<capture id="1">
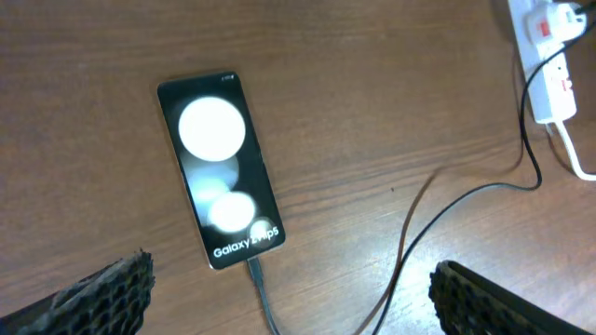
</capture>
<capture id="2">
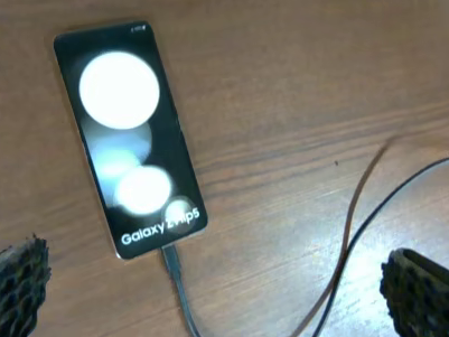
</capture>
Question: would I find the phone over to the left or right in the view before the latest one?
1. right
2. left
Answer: 2

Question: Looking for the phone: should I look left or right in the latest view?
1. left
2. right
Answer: 1

